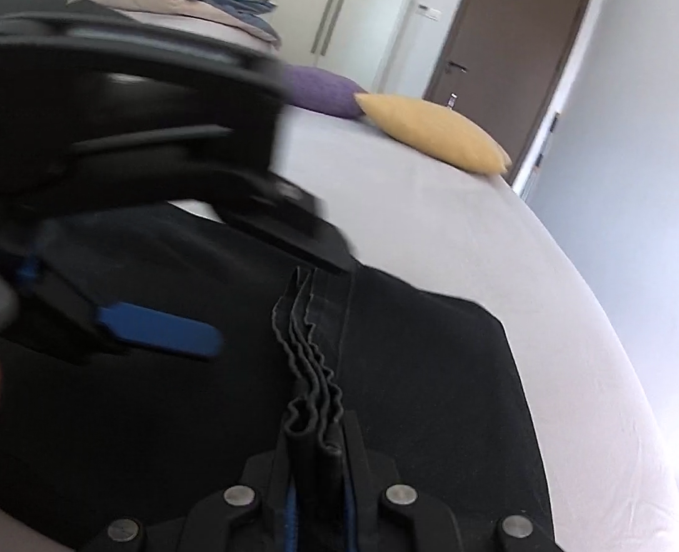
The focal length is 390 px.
### What's the camera depth reading for the spot at [230, 536]? A rough figure will do. Spell it out.
Sixty-three millimetres.

### Looking at this photo, what's the depth of the spot at [214, 471]? A rough figure will do. Spell it out.
One hundred sixty-three millimetres.

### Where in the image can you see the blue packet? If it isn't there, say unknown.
unknown

